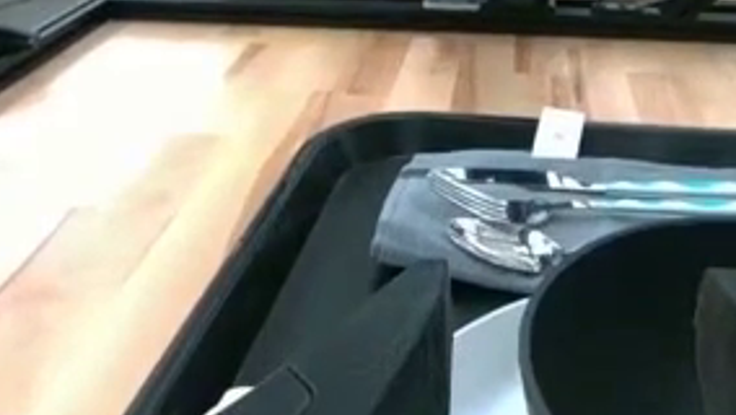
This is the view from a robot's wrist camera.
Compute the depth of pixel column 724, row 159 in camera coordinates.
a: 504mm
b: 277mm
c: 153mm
a: 504mm
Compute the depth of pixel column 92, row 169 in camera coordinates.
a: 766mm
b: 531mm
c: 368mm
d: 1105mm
b: 531mm
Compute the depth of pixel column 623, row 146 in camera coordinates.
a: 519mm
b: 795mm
a: 519mm
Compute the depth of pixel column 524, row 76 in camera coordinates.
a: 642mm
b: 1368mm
a: 642mm
